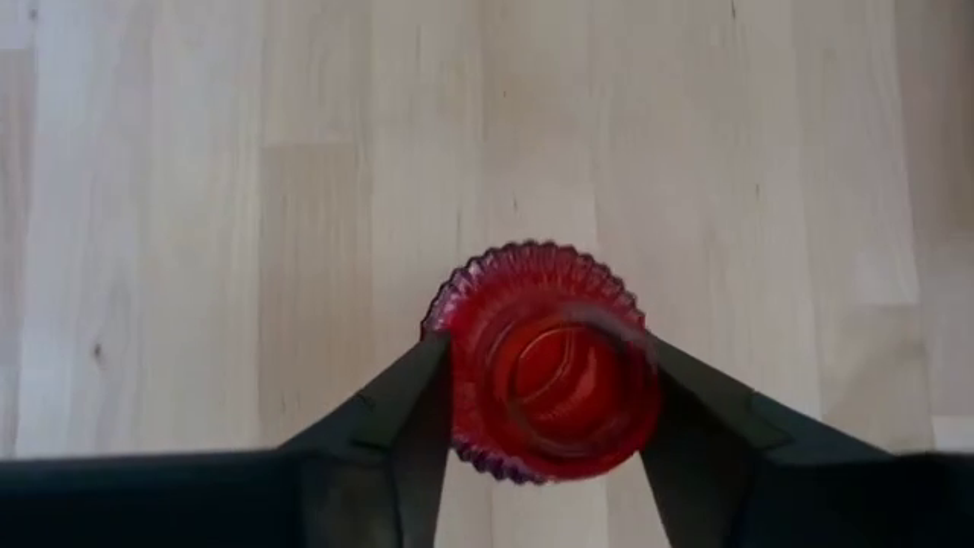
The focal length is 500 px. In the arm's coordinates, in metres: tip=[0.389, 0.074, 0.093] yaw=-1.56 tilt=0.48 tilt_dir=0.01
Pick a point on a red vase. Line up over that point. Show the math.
Red vase: pixel (556, 385)
Where the gripper would land: (537, 359)
Offset right in the picture ≈ 0.001 m
Offset up in the picture ≈ -0.004 m
Picture right, in the arm's axes = (cos(yaw), sin(yaw)) = (cos(-1.56), sin(-1.56)) = (0.011, -1.000)
Picture up, in the arm's axes = (-sin(yaw), cos(yaw)) = (1.000, 0.011)
Move = offset right · picture right + offset up · picture up = 0.001 · (0.011, -1.000) + (-0.004) · (1.000, 0.011) = (-0.004, -0.001) m
New position = tip + move = (0.389, 0.074) + (-0.004, -0.001) = (0.385, 0.073) m
Distance to move = √((-0.004)² + (-0.001)²) = 0.004 m
Lined up before the move (within 0.02 m)? 0.004 < 0.02, so yes
